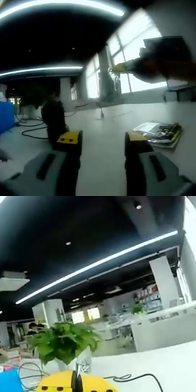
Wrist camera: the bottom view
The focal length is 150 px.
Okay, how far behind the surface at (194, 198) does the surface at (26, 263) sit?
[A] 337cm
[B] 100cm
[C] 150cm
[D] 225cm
C
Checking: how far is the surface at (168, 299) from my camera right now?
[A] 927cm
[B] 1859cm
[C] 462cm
C
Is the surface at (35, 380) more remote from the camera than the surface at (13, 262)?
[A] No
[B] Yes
A
